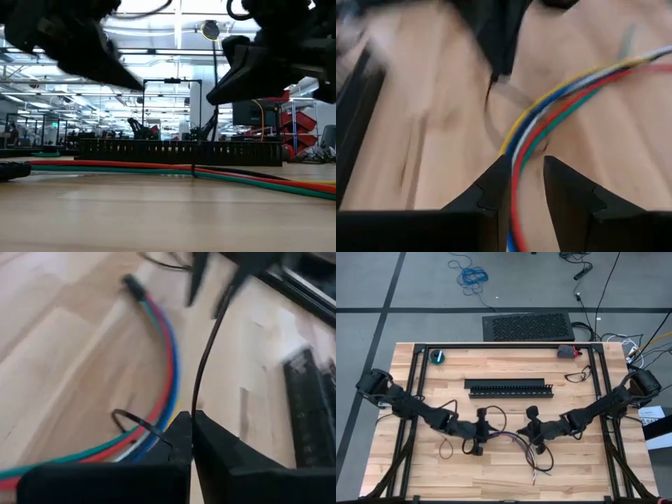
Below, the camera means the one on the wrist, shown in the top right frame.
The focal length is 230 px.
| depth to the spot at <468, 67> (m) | 0.322 |
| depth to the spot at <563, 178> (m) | 0.079 |
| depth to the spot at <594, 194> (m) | 0.067 |
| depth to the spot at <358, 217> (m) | 0.035 |
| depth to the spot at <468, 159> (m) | 0.239 |
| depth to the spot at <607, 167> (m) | 0.201 |
